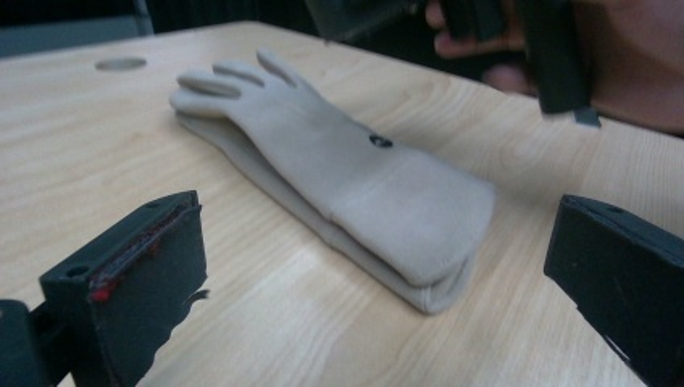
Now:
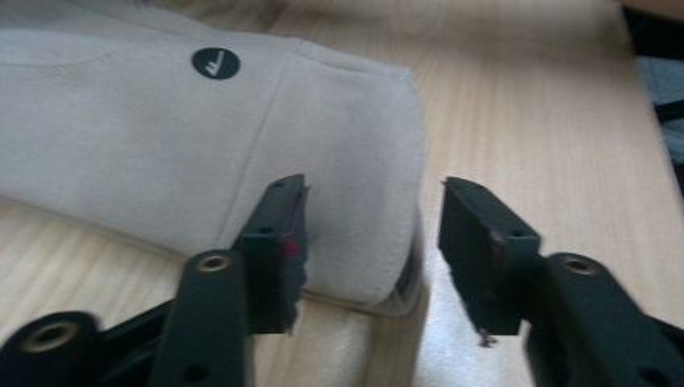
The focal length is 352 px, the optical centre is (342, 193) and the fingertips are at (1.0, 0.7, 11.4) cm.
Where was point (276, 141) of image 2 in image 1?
[397, 182]
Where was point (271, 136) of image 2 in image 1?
[396, 178]
